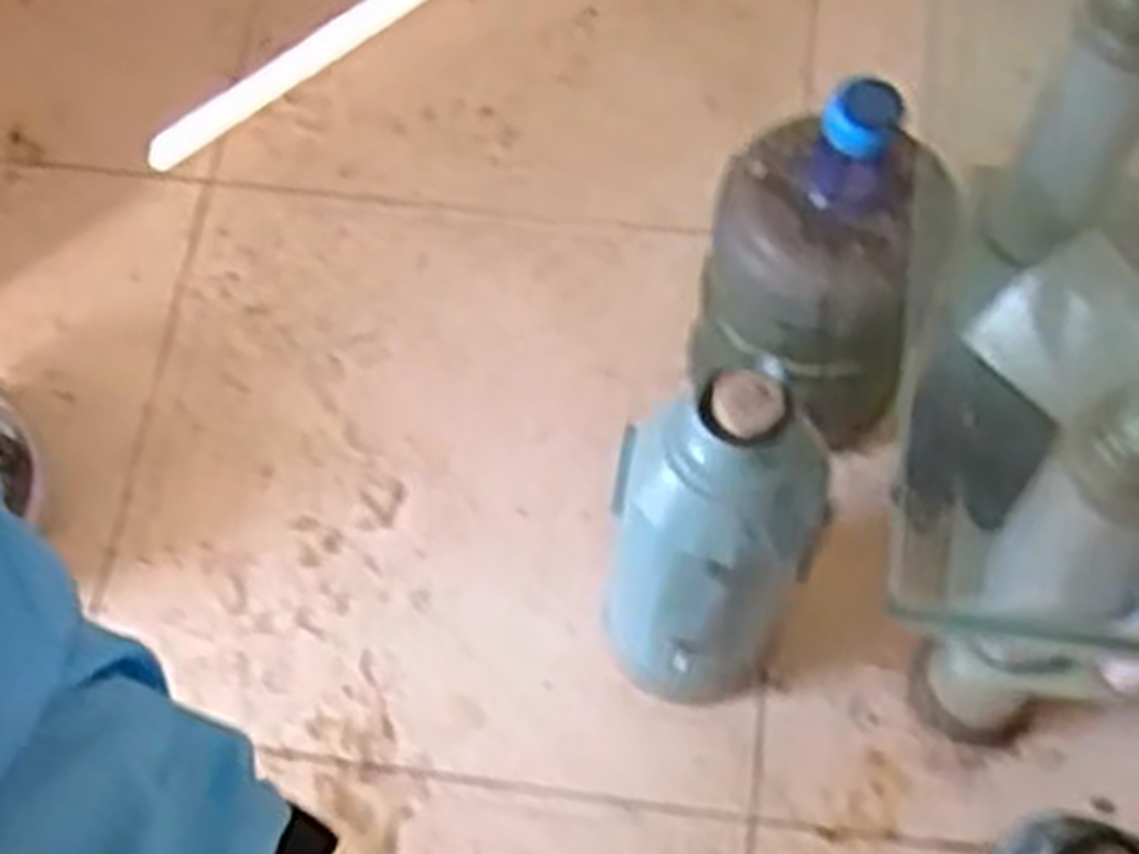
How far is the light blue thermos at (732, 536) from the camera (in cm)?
128.3
